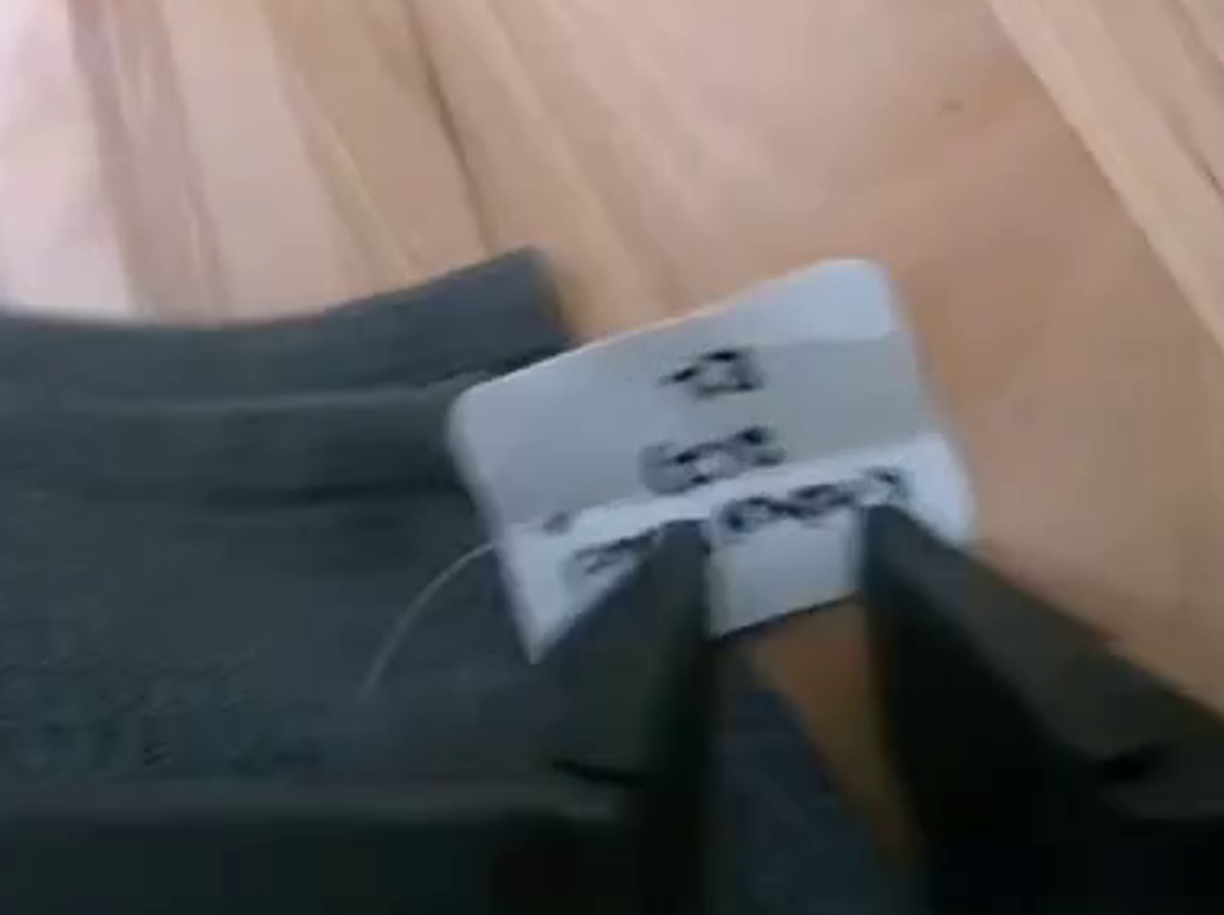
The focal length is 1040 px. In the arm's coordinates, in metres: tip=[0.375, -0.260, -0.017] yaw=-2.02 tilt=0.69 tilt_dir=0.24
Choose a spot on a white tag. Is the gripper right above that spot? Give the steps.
White tag: pixel (718, 444)
Going straight down, the gripper lands at: (788, 585)
Error right in the picture: about -0.002 m
Error up in the picture: about 0.013 m
Picture right, in the arm's axes = (cos(yaw), sin(yaw)) = (cos(-2.02), sin(-2.02)) = (-0.434, -0.901)
Picture up, in the arm's axes = (-sin(yaw), cos(yaw)) = (0.901, -0.434)
Move = error right * picture right + error up * picture up = -0.002 * (-0.434, -0.901) + 0.013 * (0.901, -0.434) = (0.013, -0.004) m
Target = tip + move = (0.375, -0.260) + (0.013, -0.004) = (0.388, -0.264) m
Length of the move = sqrt(0.013^2 + (-0.004)^2) = 0.014 m
Lined up (within 0.02 m)? 0.014 < 0.02, so yes
